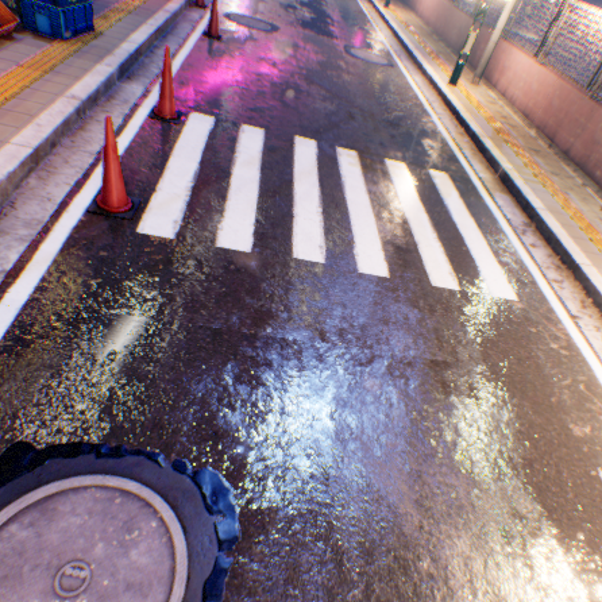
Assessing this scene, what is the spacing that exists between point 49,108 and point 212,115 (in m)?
2.23

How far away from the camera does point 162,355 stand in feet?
10.3

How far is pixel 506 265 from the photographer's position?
17.5 ft

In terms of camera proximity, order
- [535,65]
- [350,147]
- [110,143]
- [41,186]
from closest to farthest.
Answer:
[110,143] < [41,186] < [350,147] < [535,65]

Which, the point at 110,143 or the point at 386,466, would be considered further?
the point at 110,143

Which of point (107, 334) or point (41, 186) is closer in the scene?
point (107, 334)

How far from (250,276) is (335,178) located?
2.63m

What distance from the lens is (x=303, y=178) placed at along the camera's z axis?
5.79m

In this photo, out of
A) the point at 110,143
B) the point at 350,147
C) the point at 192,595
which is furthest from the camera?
the point at 350,147

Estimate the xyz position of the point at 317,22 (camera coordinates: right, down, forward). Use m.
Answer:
(0.57, -8.74, 14.29)

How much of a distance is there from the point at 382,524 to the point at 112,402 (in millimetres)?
1853

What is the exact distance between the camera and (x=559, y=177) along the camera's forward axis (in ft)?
25.6

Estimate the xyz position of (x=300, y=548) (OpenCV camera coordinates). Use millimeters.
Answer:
(-2, 1390, 2327)

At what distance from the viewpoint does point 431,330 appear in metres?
4.04

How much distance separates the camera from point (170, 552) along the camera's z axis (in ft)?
7.17

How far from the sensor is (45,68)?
5.91 m

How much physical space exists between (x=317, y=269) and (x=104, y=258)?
1925mm

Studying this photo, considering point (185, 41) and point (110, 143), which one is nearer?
point (110, 143)

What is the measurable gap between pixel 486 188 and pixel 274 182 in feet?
12.3

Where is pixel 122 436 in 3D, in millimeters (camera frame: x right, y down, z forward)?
(-1077, 828, 2606)

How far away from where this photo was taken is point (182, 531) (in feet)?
7.46

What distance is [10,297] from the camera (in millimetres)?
3229

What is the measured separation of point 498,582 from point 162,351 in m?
2.64
